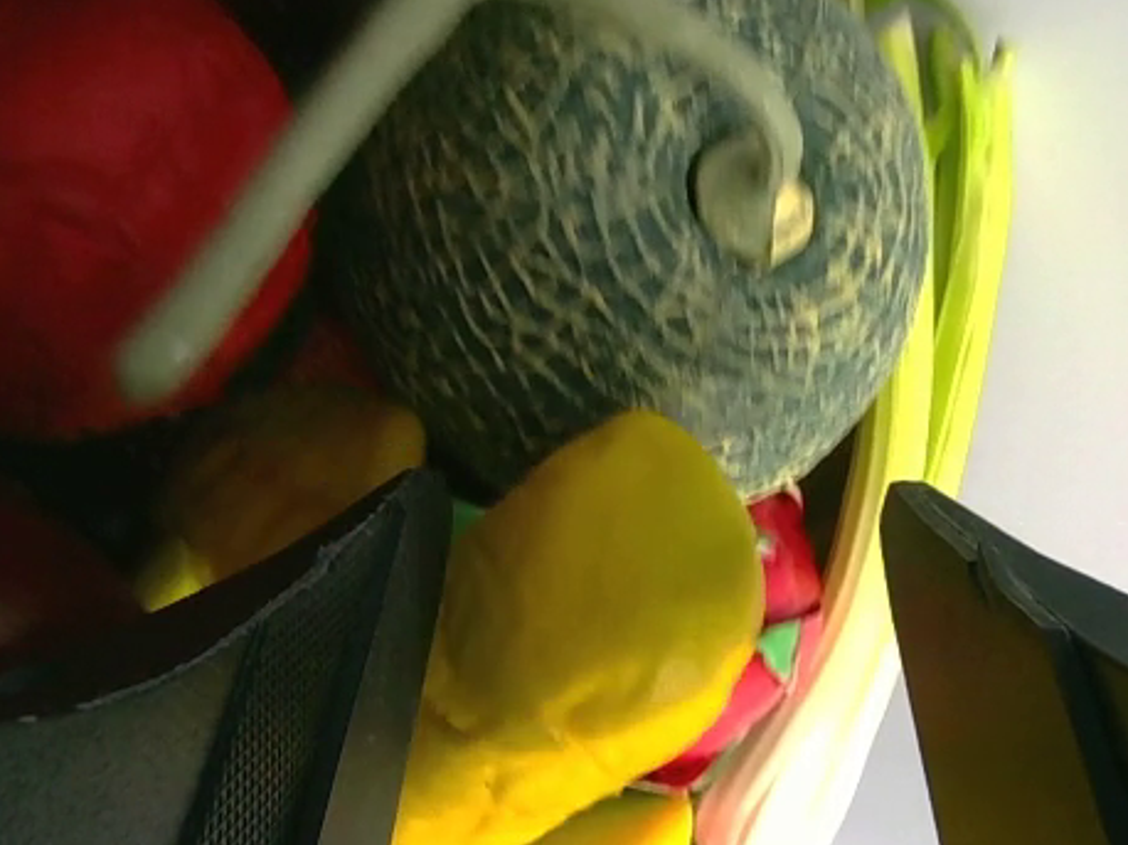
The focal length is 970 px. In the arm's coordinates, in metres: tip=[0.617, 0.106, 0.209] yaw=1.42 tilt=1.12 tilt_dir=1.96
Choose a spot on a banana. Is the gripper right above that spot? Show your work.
Banana: pixel (572, 614)
Where the gripper would land: (531, 454)
Offset right in the picture ≈ -0.025 m, ignoring height (the point only appears right of the landing spot because of the viewpoint)
Offset up in the picture ≈ -0.007 m
Picture right, in the arm's axes = (cos(yaw), sin(yaw)) = (cos(1.42), sin(1.42)) = (0.150, 0.989)
Picture up, in the arm's axes = (-sin(yaw), cos(yaw)) = (-0.989, 0.150)
Move = offset right * picture right + offset up * picture up = -0.025 * (0.150, 0.989) + (-0.007) * (-0.989, 0.150) = (0.003, -0.026) m
Goal = tip + move = (0.617, 0.106) + (0.003, -0.026) = (0.620, 0.080) m
Length of the move = sqrt(0.003^2 + (-0.026)^2) = 0.026 m
Lined up (within 0.02 m)? 0.026 >= 0.02, so no
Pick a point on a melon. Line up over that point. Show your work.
Melon: pixel (609, 195)
Where the gripper would land: (531, 454)
Offset right in the picture ≈ 0.008 m
Offset up in the picture ≈ 0.043 m
Picture right, in the arm's axes = (cos(yaw), sin(yaw)) = (cos(1.42), sin(1.42)) = (0.150, 0.989)
Picture up, in the arm's axes = (-sin(yaw), cos(yaw)) = (-0.989, 0.150)
Move = offset right * picture right + offset up * picture up = 0.008 * (0.150, 0.989) + 0.043 * (-0.989, 0.150) = (-0.041, 0.014) m
Goal = tip + move = (0.617, 0.106) + (-0.041, 0.014) = (0.576, 0.120) m
Length of the move = sqrt((-0.041)^2 + 0.014^2) = 0.043 m
Lined up to begin with (within 0.02 m)? 0.043 >= 0.02, so no
